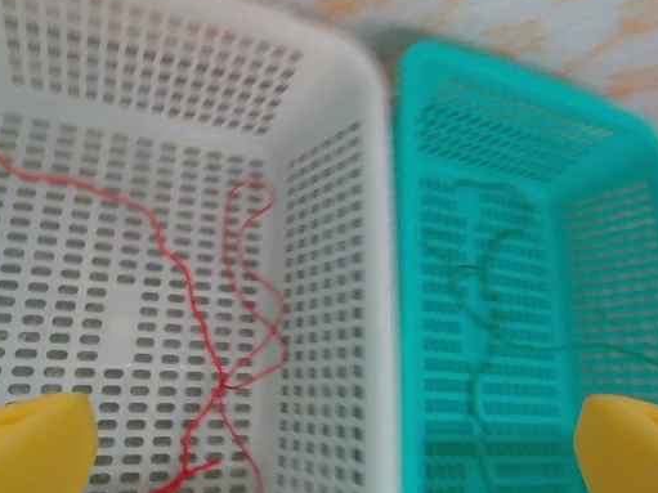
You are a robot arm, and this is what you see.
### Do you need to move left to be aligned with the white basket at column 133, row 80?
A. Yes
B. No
A.

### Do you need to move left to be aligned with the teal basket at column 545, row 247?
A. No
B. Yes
A.

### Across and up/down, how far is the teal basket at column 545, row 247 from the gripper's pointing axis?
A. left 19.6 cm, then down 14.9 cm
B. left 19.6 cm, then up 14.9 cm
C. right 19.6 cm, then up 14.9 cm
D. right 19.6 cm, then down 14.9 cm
D.

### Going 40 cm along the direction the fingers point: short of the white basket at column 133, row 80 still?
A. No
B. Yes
A.

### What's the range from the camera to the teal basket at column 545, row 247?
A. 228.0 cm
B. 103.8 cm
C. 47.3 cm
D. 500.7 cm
C.

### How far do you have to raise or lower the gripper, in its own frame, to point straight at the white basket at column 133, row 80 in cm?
Up 1.9 cm

